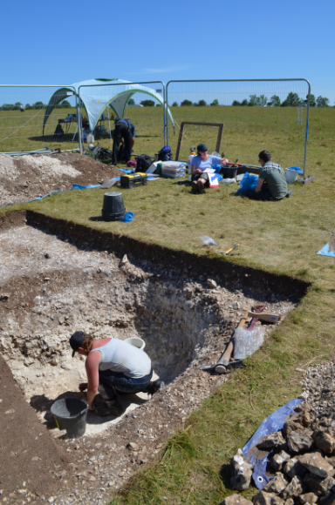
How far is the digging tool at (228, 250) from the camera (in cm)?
598.0
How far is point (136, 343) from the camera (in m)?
5.19
